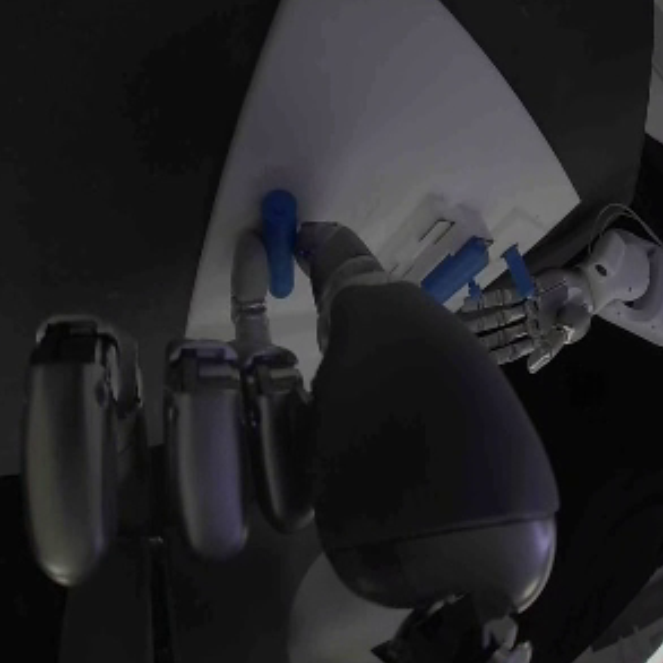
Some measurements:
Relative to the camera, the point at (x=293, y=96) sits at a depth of 3.3 in.
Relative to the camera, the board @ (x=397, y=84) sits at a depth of 3.6 in.
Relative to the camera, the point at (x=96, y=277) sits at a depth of 4.4 in.
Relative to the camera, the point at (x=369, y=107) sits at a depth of 3.8 in.
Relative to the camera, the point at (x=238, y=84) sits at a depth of 3.0 in.
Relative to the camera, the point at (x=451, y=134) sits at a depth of 4.8 in.
